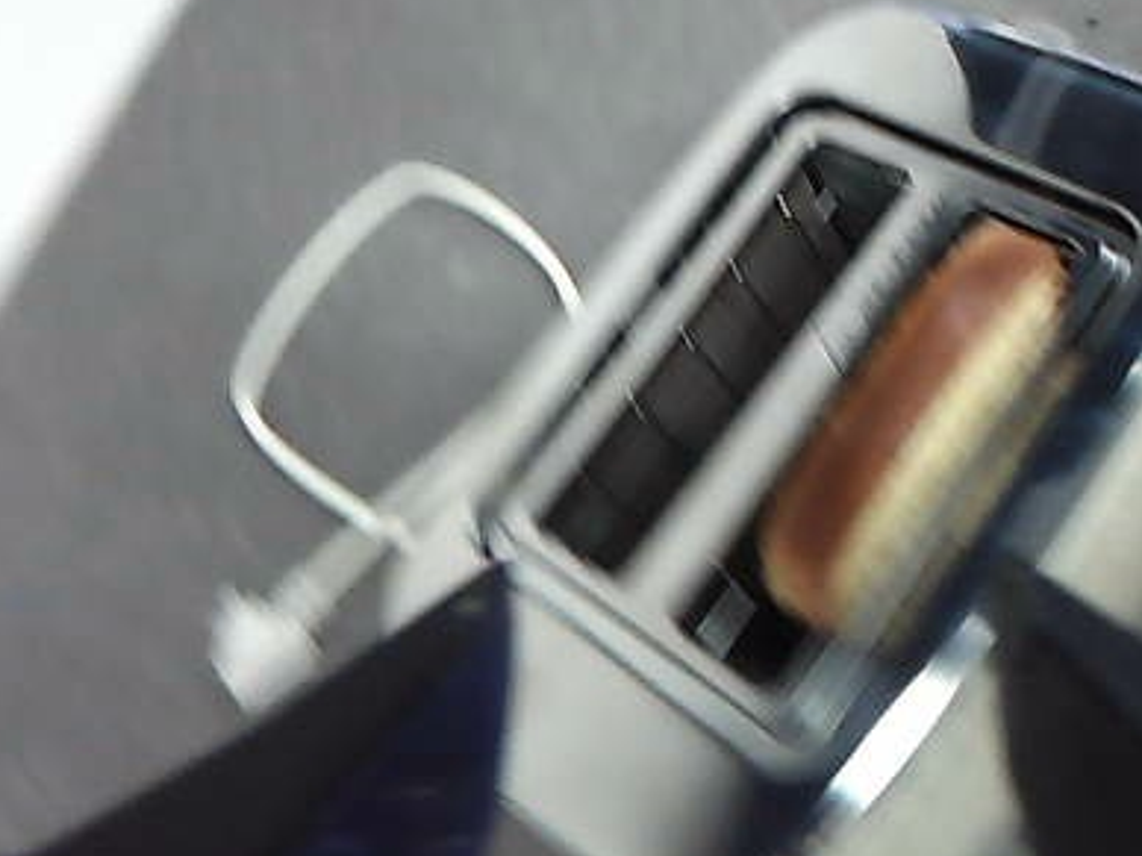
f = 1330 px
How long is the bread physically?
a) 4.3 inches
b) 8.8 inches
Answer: a)
